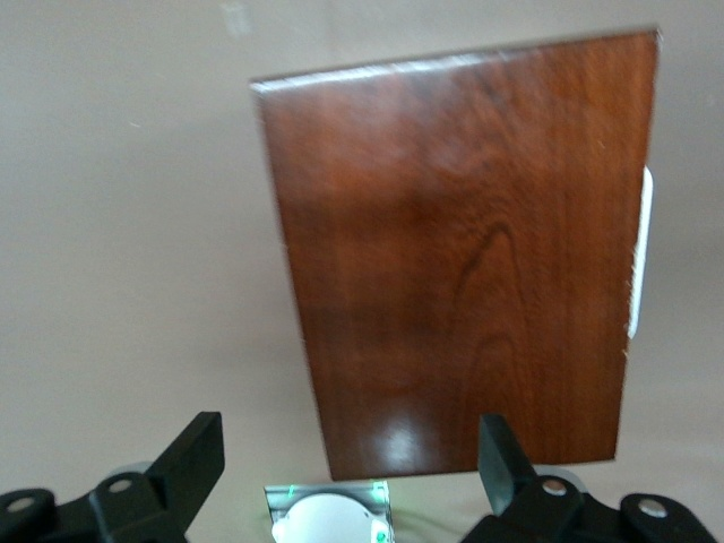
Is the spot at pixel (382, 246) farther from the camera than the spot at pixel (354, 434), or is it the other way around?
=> The spot at pixel (354, 434).
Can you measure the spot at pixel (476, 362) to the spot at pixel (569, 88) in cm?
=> 21.0 centimetres.
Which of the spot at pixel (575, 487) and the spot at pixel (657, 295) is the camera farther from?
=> The spot at pixel (657, 295).
